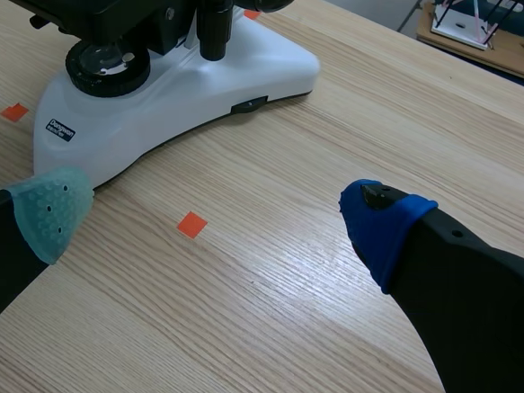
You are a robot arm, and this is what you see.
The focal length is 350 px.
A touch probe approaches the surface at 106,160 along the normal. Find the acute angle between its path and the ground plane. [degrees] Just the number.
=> 16
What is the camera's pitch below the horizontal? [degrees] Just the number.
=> 60
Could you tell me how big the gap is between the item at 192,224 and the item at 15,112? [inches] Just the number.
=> 7.7
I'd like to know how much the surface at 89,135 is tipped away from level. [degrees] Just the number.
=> 21
